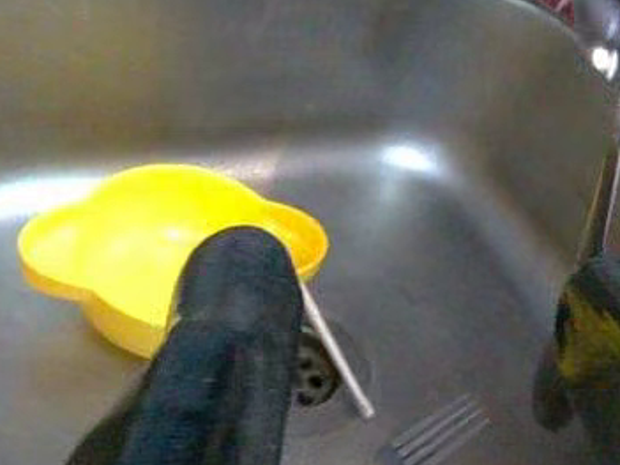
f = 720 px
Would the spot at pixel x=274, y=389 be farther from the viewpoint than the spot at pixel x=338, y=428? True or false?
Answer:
false
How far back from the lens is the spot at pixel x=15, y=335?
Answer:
34.9 centimetres
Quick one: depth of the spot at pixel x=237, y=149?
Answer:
44.4 centimetres
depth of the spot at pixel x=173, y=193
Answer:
37.4 centimetres
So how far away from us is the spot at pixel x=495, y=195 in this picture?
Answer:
49.3 centimetres
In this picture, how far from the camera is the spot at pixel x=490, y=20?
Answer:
44.3 centimetres
